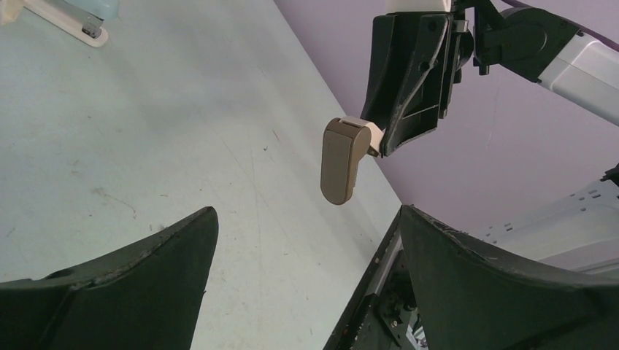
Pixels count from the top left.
Along the approach axis only, how far from the fingertips to the stapler near (78,16)? No need to be exact. Write numbers in words. -> twenty-four centimetres
In which lateral direction, left or right, does the stapler near (78,16) sit relative to the gripper? -> left
